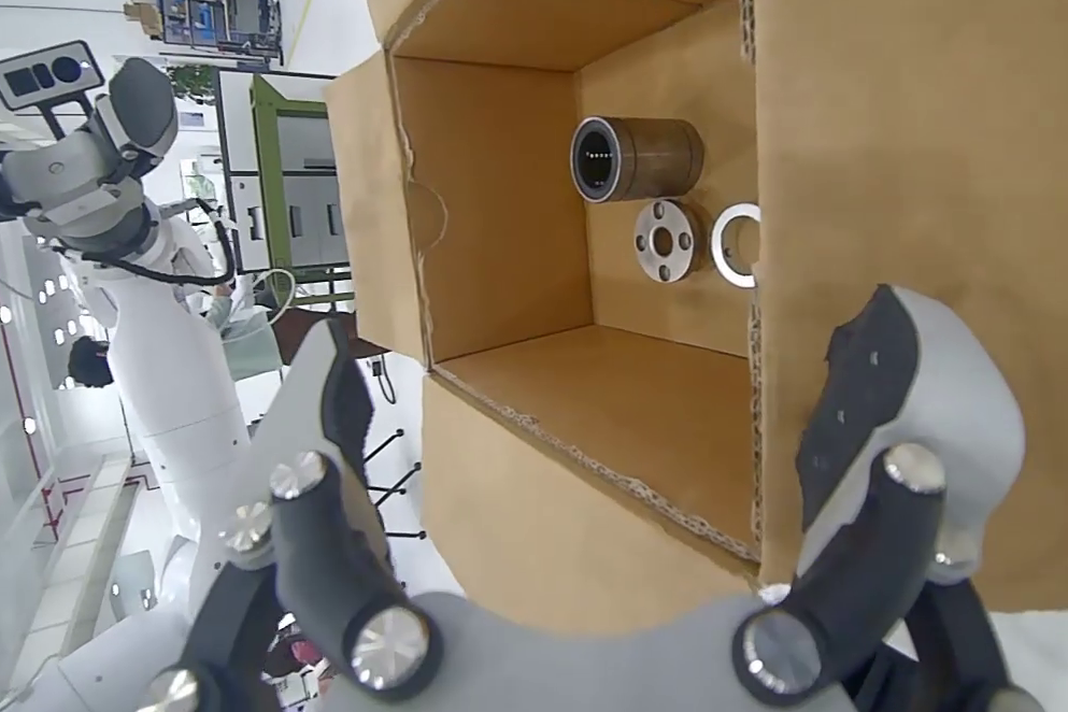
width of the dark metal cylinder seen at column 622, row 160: 4.8 cm.
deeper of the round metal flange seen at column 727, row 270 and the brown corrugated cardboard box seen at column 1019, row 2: The round metal flange.
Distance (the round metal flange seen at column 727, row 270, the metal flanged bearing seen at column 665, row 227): 5.8 cm.
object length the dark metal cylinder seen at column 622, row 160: 8.4 cm.
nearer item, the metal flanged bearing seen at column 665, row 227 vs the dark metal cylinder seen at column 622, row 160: The dark metal cylinder.
